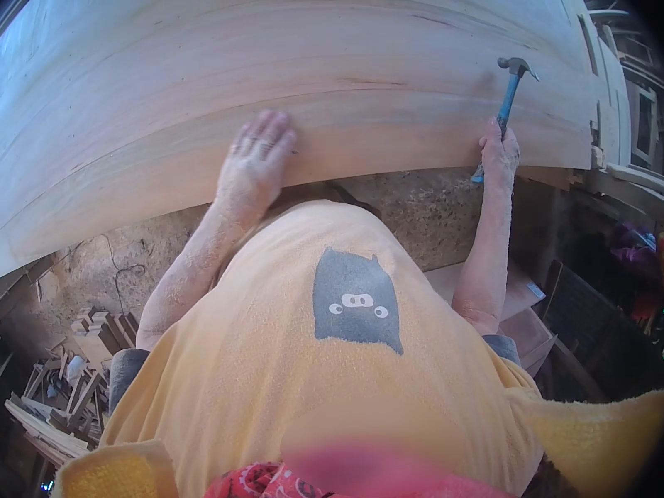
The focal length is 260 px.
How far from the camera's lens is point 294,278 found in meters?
0.22

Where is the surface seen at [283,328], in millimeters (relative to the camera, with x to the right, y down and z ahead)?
(-35, 58, 178)

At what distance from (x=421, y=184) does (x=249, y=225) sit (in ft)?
4.20

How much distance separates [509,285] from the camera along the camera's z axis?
4.903ft

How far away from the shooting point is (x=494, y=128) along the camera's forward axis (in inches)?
13.59

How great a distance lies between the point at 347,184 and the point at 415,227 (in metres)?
0.49

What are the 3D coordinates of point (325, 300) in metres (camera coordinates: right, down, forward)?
(-0.005, 0.043, 0.208)

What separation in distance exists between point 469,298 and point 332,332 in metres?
0.29

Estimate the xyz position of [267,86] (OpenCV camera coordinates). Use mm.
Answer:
(-91, -240, 312)

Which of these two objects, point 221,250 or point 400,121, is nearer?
point 221,250

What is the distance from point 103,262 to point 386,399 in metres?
1.80

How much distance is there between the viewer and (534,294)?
4.408 ft

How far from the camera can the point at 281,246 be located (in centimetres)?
27.0

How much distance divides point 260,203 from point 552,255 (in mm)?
2816

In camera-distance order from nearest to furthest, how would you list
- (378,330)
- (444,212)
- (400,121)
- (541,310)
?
(378,330)
(400,121)
(444,212)
(541,310)

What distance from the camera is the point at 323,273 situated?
9.20 inches

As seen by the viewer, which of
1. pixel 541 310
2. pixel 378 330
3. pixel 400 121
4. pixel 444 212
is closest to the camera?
pixel 378 330

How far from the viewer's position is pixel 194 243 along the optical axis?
12.90 inches

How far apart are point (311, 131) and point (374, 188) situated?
1018mm

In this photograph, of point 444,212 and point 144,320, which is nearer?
point 144,320

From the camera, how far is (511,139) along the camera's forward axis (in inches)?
13.11

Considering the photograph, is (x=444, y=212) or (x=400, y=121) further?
(x=444, y=212)

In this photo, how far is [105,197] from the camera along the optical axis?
0.32 meters
